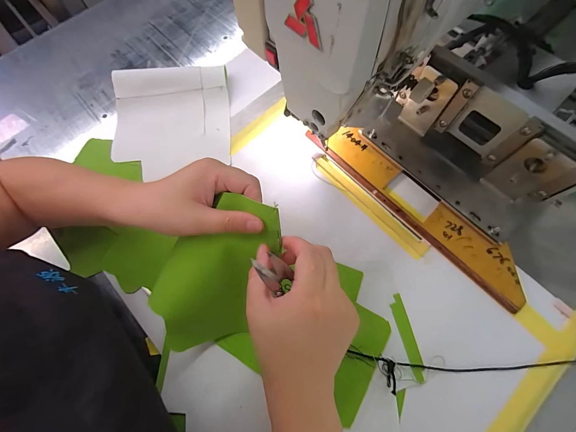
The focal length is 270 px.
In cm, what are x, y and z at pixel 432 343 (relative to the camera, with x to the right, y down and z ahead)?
(16.1, 14.2, 30.3)

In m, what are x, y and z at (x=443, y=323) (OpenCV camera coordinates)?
(0.178, 0.123, 0.310)

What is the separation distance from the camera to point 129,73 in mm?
424

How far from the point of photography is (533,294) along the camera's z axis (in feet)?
1.028

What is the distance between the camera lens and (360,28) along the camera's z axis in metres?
0.170

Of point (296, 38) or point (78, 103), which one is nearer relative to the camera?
point (296, 38)

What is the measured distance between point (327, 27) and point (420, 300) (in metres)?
0.294

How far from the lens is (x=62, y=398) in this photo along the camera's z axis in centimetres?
19.7

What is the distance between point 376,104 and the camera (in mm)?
416

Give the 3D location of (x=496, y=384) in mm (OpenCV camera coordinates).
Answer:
(219, 177, 286)

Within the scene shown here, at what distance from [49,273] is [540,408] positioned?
505 mm

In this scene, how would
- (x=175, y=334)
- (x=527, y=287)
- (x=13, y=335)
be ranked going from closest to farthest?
(x=13, y=335) < (x=175, y=334) < (x=527, y=287)

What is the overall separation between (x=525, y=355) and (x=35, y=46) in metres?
0.851

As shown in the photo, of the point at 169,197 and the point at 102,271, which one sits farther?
the point at 102,271

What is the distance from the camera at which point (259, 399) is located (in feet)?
0.938

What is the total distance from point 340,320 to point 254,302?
0.067 meters

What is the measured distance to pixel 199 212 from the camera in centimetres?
21.9

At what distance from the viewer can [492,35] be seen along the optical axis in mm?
325

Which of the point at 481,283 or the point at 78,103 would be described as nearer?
the point at 481,283

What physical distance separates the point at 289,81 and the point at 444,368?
346 millimetres

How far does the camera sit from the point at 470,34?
0.340 m

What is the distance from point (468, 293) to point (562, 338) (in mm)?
101

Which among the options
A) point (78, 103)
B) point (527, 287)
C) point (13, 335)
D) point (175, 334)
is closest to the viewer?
point (13, 335)
